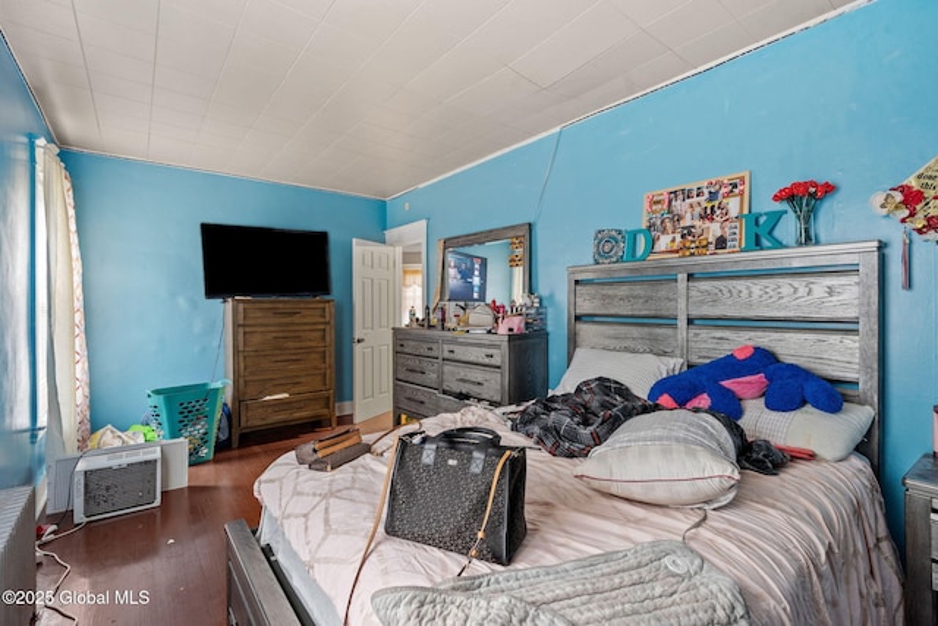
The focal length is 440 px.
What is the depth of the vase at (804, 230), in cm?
201.6
